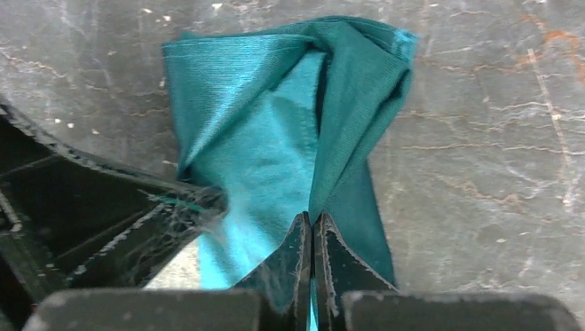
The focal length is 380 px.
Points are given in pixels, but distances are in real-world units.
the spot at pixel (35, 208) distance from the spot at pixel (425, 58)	17.4 cm.
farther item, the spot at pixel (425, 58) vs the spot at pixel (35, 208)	The spot at pixel (425, 58).
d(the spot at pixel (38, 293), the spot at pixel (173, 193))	6.2 cm.
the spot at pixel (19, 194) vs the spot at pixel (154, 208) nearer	The spot at pixel (19, 194).
